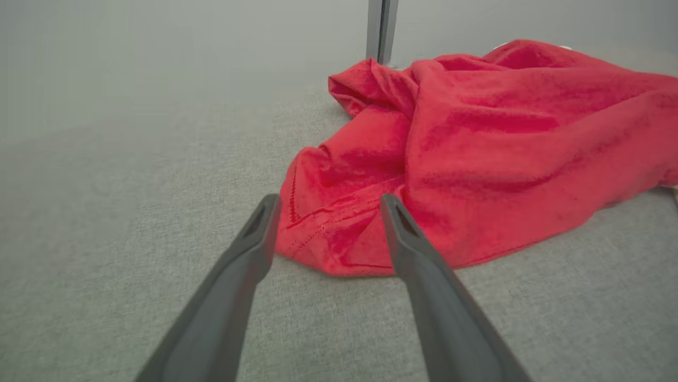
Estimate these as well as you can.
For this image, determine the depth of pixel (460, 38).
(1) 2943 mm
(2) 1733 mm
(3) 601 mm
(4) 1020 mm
3
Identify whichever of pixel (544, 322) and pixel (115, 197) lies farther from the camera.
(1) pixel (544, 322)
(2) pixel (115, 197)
2
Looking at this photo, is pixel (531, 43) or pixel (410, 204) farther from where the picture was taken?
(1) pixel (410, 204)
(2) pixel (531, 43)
2
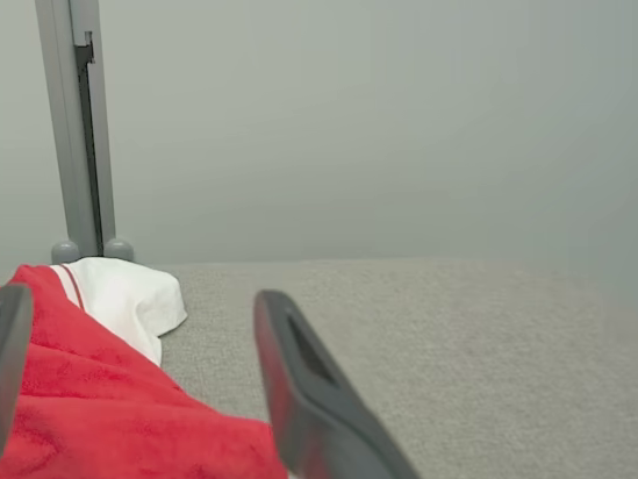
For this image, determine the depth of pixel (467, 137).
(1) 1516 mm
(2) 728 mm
2
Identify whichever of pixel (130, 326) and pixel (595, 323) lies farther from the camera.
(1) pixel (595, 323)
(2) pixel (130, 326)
1
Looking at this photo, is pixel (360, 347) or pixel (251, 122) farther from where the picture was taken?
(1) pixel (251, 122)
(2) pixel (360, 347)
1
